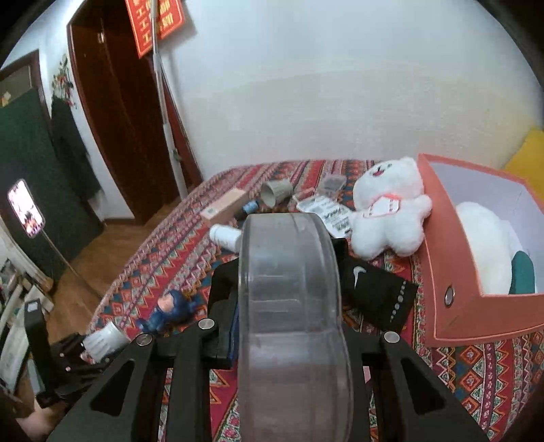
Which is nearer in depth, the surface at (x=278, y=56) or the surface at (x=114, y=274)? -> surface at (x=278, y=56)
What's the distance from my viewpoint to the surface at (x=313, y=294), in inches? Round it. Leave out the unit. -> 3
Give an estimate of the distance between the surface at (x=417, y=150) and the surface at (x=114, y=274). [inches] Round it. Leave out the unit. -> 76
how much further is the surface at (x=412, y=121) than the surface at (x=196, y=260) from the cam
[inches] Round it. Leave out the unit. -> 3
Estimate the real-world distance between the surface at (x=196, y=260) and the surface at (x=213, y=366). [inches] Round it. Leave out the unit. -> 14
